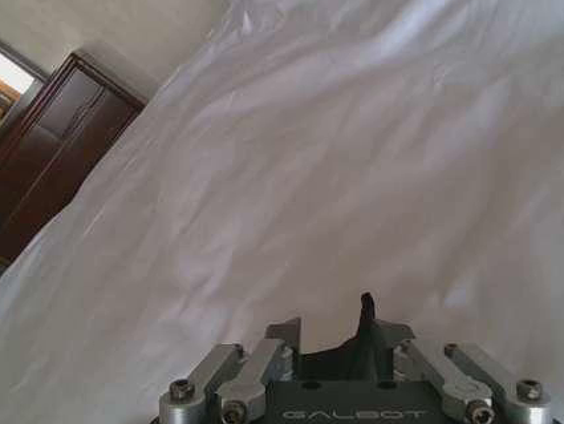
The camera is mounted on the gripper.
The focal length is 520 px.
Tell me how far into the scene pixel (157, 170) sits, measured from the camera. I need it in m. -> around 0.767 metres
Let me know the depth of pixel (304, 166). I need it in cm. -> around 41.8 centimetres
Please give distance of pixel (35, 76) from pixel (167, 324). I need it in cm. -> around 295.7 centimetres
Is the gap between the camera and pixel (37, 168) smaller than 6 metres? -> yes
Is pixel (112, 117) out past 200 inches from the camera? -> no
